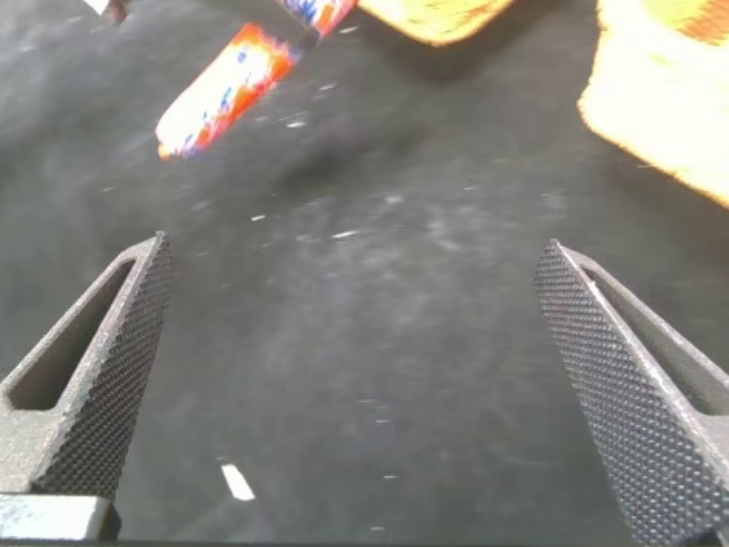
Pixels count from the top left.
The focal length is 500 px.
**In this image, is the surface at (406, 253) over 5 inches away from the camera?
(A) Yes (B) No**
A

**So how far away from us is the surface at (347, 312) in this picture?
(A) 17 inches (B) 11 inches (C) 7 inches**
B

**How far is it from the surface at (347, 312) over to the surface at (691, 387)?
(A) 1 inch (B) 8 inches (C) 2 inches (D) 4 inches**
B

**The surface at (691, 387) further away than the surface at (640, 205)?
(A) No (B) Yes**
A

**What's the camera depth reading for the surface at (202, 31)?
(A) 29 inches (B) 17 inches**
B

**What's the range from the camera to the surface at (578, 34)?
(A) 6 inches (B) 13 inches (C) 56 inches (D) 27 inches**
B

